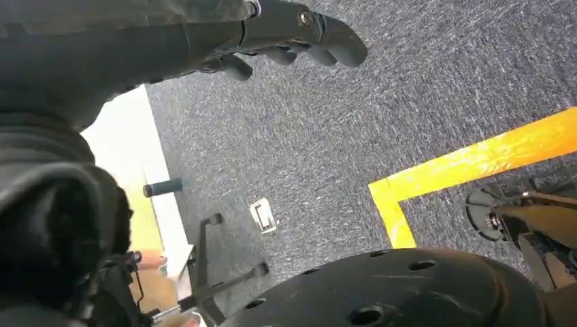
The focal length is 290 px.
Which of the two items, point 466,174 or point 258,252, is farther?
point 258,252

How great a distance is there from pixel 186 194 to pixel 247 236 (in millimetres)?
512

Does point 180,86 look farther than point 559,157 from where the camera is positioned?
Yes

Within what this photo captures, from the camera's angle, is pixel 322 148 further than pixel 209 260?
No

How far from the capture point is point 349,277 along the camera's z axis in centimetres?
10.6

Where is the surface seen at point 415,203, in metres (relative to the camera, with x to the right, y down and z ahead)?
(0.260, 0.082, 0.621)

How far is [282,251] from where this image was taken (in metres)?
0.989

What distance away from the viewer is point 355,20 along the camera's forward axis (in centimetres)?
65.6

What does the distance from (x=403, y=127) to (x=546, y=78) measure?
238 millimetres

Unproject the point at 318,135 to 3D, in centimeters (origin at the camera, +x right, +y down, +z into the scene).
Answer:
(6.8, -8.0, 78.6)

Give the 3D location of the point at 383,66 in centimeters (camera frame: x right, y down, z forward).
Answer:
(19.2, -21.1, 62.2)

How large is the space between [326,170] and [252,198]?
1.240 feet

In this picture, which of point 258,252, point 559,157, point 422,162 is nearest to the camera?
point 559,157

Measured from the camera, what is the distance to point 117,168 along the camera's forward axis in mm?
1622

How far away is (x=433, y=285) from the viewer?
80mm

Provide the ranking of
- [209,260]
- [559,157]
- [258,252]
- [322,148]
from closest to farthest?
[559,157] < [322,148] < [258,252] < [209,260]

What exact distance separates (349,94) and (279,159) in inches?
12.75

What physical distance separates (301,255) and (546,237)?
29.04 inches

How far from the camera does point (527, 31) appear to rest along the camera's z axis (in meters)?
0.451

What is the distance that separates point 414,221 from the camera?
0.630 metres

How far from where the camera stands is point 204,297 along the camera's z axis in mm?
1297

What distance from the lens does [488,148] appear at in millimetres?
508

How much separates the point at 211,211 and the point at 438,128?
1020 millimetres
